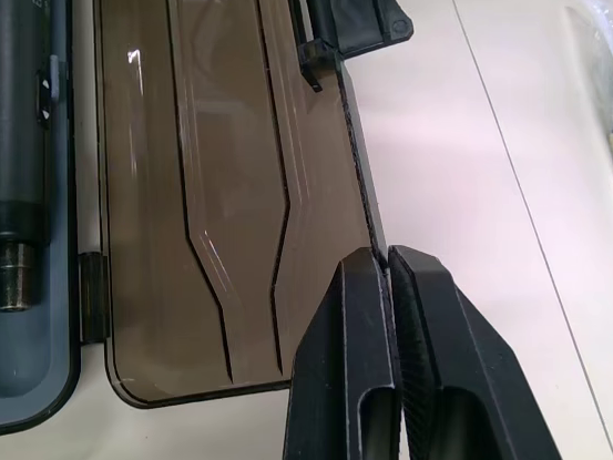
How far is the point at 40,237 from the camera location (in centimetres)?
13.5

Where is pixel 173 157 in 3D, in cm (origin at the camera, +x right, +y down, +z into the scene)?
(-4.4, -2.4, 14.5)

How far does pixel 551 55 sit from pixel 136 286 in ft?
1.283

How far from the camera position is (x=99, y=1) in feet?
0.541

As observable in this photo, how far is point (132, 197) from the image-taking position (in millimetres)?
144

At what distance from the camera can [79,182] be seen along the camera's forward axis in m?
0.149

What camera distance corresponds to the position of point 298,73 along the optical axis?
13.3cm

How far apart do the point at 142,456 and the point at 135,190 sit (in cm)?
8.3

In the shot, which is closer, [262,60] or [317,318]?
[317,318]

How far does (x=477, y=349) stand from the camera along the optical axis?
6.3 cm

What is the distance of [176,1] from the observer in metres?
0.158

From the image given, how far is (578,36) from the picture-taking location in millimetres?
368

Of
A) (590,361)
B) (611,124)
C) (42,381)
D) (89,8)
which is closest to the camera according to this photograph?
(42,381)

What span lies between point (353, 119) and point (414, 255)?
46 millimetres

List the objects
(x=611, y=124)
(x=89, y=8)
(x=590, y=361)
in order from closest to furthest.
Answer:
(x=89, y=8), (x=590, y=361), (x=611, y=124)

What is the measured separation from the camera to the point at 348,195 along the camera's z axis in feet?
0.359

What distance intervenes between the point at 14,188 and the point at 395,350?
0.412ft

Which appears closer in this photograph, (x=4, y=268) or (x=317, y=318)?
(x=317, y=318)

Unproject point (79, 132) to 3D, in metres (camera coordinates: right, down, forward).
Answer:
(-0.080, -0.034, 0.156)

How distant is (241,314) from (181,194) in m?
0.044

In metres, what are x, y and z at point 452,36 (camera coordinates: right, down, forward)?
(0.104, -0.138, 0.309)

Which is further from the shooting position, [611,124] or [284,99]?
[611,124]

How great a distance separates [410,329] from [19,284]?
115 mm
